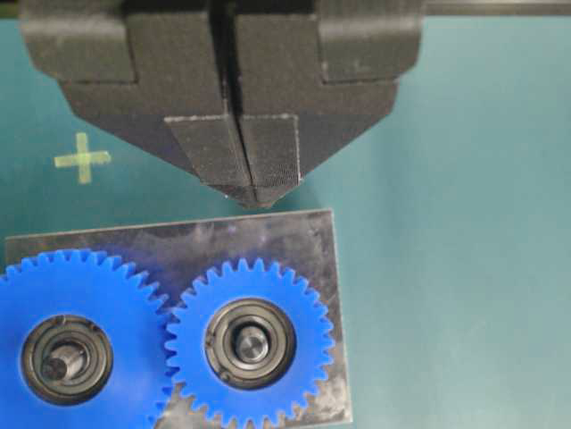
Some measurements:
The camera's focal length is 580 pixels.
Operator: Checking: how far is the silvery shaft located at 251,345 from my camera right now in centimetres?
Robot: Approx. 20.7 centimeters.
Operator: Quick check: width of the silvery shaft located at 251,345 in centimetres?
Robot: Approx. 1.2 centimeters.
